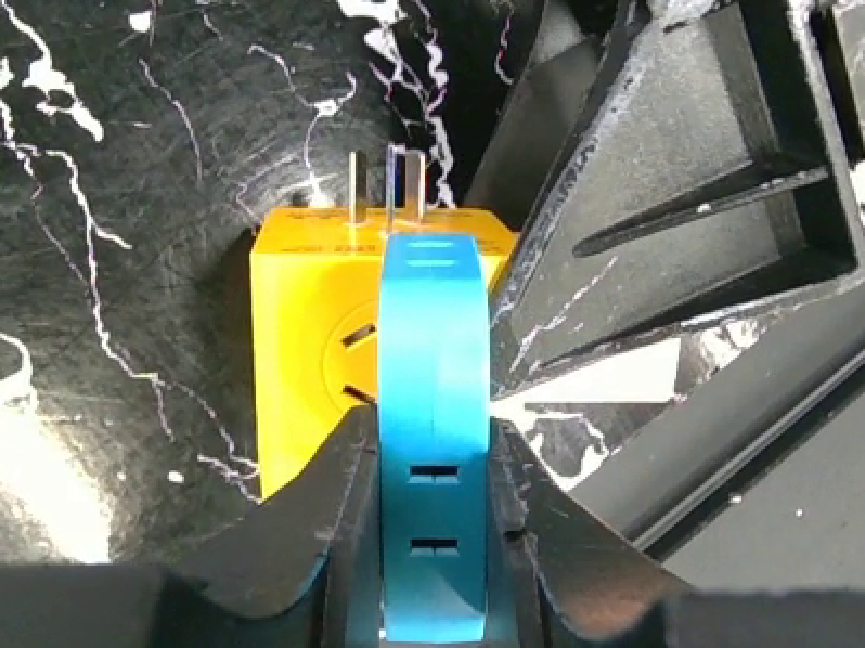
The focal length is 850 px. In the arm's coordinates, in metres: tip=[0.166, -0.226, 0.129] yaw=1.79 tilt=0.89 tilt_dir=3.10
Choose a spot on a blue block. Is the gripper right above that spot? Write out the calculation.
Blue block: at (434, 302)
Where the gripper would land: (438, 440)
Gap right in the picture ≈ -0.008 m
Gap up in the picture ≈ 0.024 m
Picture right, in the arm's axes = (cos(yaw), sin(yaw)) = (cos(1.79), sin(1.79)) = (-0.217, 0.976)
Picture up, in the arm's axes = (-sin(yaw), cos(yaw)) = (-0.976, -0.217)
Move = gap right × picture right + gap up × picture up = -0.008 × (-0.217, 0.976) + 0.024 × (-0.976, -0.217) = (-0.022, -0.013) m
Goal = tip + move = (0.166, -0.226) + (-0.022, -0.013) = (0.144, -0.239) m
Distance to move = √((-0.022)² + (-0.013)²) = 0.026 m
Lined up (within 0.02 m)? 0.026 ≥ 0.02, so no
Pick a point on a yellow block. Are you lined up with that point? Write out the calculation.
Yellow block: at (313, 263)
Where the gripper would land: (438, 440)
Gap right in the picture ≈ -0.017 m
Gap up in the picture ≈ 0.034 m
Picture right, in the arm's axes = (cos(yaw), sin(yaw)) = (cos(1.79), sin(1.79)) = (-0.217, 0.976)
Picture up, in the arm's axes = (-sin(yaw), cos(yaw)) = (-0.976, -0.217)
Move = gap right × picture right + gap up × picture up = -0.017 × (-0.217, 0.976) + 0.034 × (-0.976, -0.217) = (-0.029, -0.024) m
Goal = tip + move = (0.166, -0.226) + (-0.029, -0.024) = (0.137, -0.250) m
Distance to move = √((-0.029)² + (-0.024)²) = 0.038 m
Lined up (within 0.02 m)? 0.038 ≥ 0.02, so no
